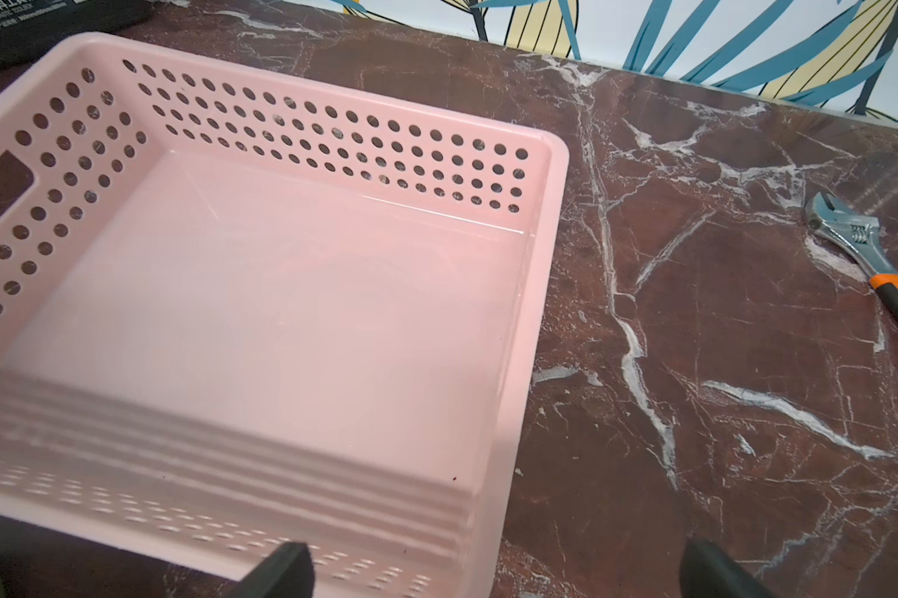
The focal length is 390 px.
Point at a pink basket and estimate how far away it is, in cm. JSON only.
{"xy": [246, 305], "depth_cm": 27.7}
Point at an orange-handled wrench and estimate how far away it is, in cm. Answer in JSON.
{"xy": [836, 222], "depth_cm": 33.5}
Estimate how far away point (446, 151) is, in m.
0.273
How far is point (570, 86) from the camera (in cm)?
40.7
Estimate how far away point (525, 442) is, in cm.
25.3
